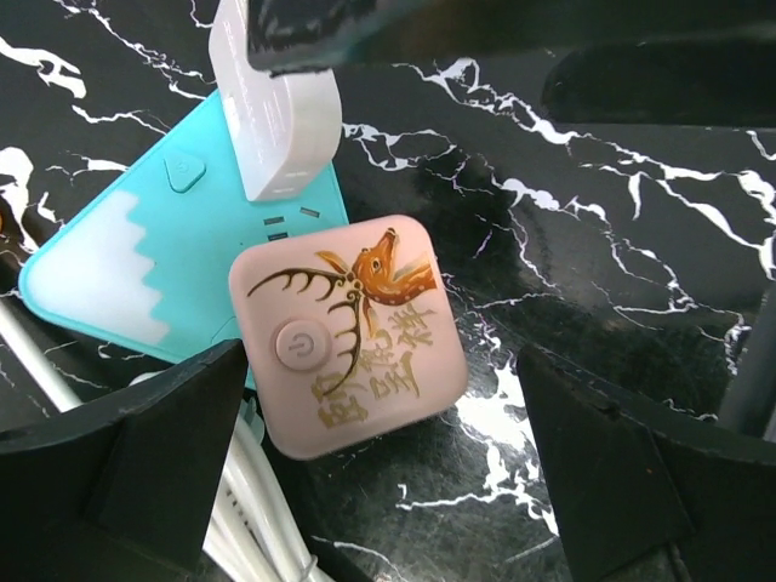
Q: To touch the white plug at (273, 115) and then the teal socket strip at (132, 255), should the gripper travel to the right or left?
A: Left
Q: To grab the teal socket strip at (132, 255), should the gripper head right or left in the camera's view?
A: Left
